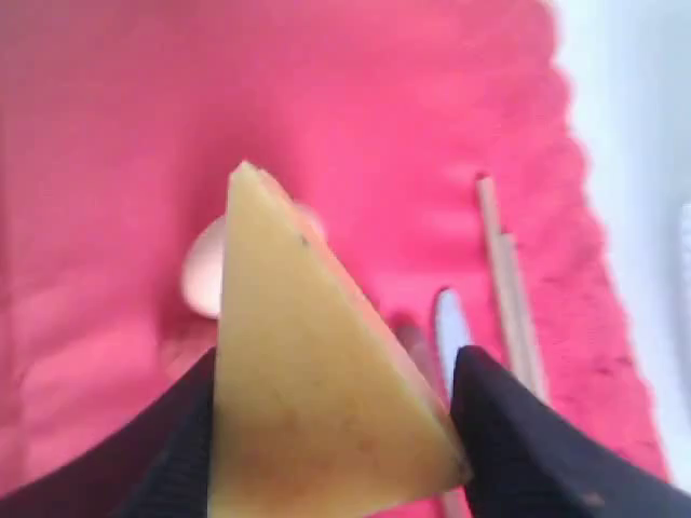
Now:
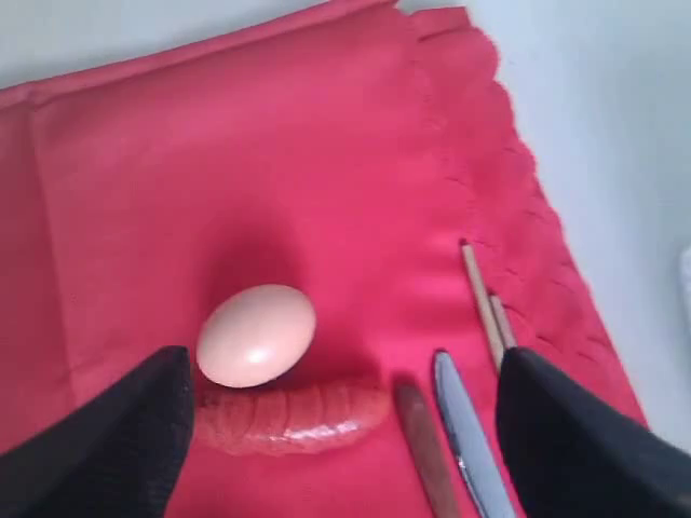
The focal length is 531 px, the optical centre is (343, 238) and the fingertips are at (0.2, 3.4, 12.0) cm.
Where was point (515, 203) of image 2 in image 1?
[542, 138]
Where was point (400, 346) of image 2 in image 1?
[403, 280]
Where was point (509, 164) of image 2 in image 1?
[542, 97]
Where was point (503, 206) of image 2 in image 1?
[529, 141]
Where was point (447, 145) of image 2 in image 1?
[478, 69]
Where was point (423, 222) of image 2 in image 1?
[441, 150]
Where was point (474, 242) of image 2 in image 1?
[493, 175]
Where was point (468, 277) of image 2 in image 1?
[480, 213]
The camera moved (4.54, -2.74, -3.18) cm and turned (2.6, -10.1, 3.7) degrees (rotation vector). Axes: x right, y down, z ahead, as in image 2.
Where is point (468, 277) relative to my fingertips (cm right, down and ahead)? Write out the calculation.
Same point in image 1: (480, 213)
Lens distortion: small
Corrected for the turn = (480, 213) rotated by (-2.6, 10.1, -3.7) degrees = (584, 224)
Parallax in x = 584 - 468 = 116 px
Pixels from centre = 584 - 343 = 241 px
Depth = (focal length · move right - pixels from centre · move ahead) / parallax = (531 · 4.54 - 241 · (-3.18)) / 116 = (2410.74 - (-766.38)) / 116 = 3177.12 / 116 = 27.4 cm
Right of the camera = (x - centre x) · depth / focal length = (468 - 343) · 27.4 / 531 = 6.5 cm
Down from the camera = (y - centre y) · depth / focal length = (277 - 238) · 27.4 / 531 = 2.0 cm
From the fingertips = (right, down, depth) - fingertips = (6.5, 2.0, 27.4) - (0.2, 3.4, 12.0) = (6.3, -1.4, 15.4) cm
Is that point where the fingertips would close? no
